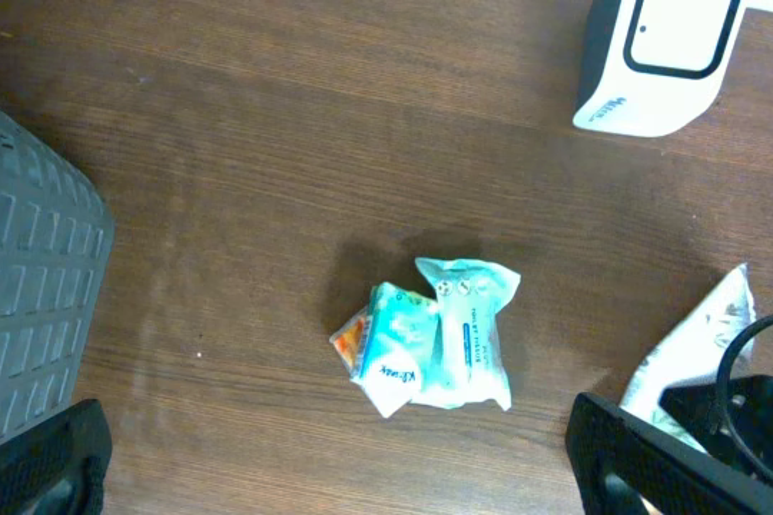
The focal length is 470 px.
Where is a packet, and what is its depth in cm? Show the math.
Position in the image: (475, 285)
Endpoints: (464, 403), (467, 260)
Apparent span = √((467 - 464)² + (403 - 260)²) = 143 px
Real span ≈ 10.9 cm
Distance = focal length · real span / apparent span = 470 · 10.9 / 143 = 35.8 cm
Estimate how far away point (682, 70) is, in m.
0.344
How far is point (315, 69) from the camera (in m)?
0.406
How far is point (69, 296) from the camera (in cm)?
32.9
